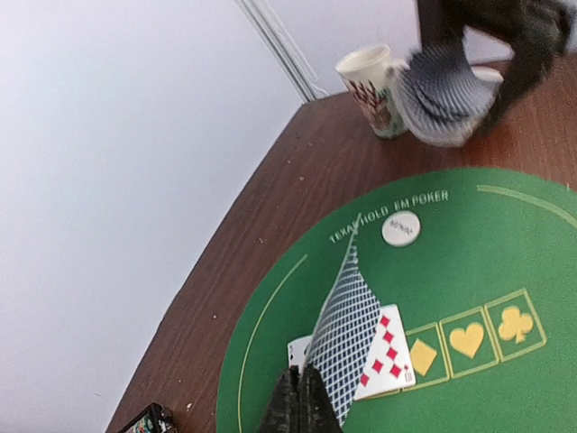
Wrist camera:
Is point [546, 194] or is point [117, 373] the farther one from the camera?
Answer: point [117, 373]
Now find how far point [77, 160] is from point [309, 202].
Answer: 38.5 cm
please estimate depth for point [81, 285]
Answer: 39.3 cm
